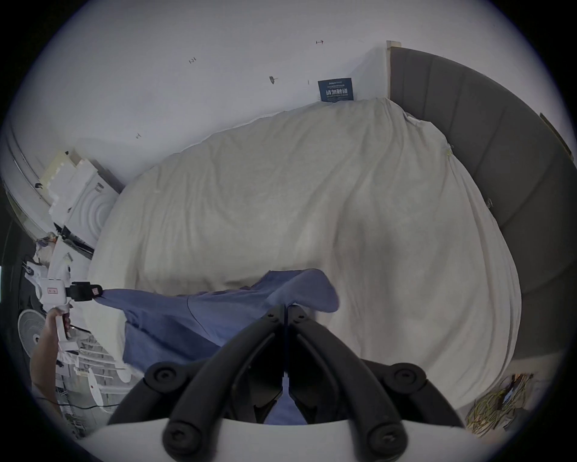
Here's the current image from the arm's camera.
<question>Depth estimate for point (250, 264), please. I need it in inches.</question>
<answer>Looks like 13.5 in.</answer>
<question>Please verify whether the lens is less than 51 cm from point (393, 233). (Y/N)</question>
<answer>Y</answer>
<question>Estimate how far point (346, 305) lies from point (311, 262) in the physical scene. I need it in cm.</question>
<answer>I get 10.0 cm.</answer>
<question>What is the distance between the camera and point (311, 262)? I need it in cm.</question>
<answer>I'd say 31.1 cm.</answer>
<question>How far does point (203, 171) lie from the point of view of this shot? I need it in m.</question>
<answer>Close to 0.598 m.</answer>
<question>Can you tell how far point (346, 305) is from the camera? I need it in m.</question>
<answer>That's 0.260 m.</answer>
